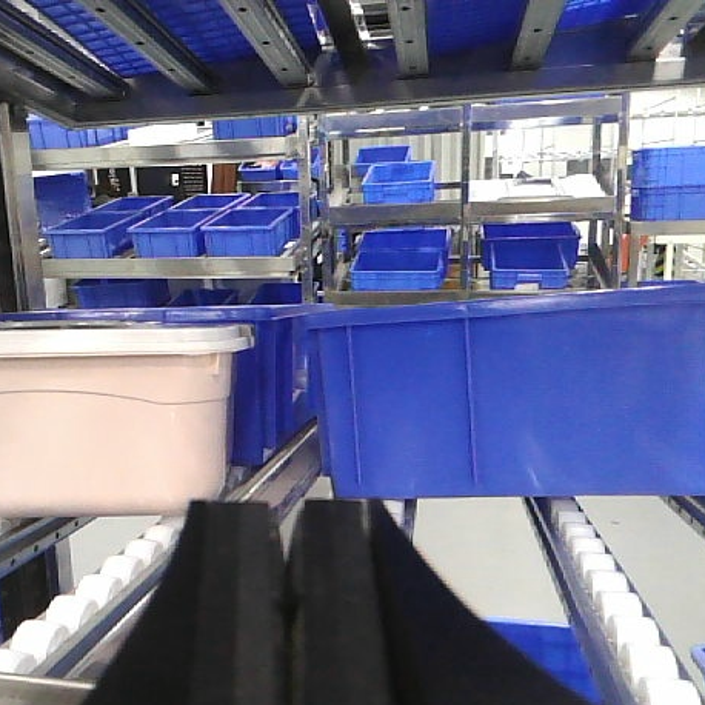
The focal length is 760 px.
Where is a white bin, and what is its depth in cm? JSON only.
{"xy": [22, 422], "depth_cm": 58.2}
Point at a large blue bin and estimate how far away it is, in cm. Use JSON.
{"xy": [450, 399], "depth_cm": 63.2}
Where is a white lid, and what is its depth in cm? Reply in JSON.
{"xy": [111, 339], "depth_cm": 56.0}
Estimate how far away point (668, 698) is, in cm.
33.9
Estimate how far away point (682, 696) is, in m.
0.340
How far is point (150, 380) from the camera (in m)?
0.570
